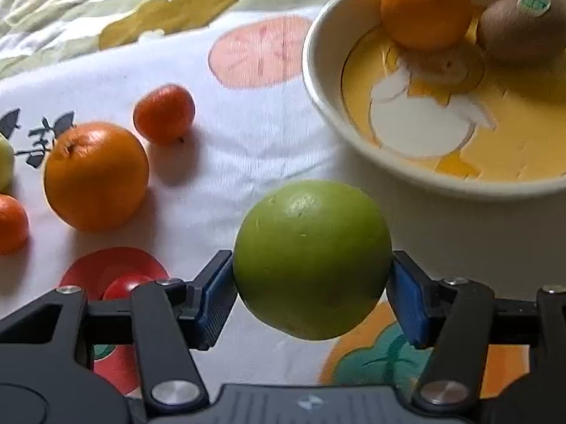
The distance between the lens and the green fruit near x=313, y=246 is 11.6 centimeters.
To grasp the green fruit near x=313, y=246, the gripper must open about 4.4 centimeters.
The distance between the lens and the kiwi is 24.3 centimeters.
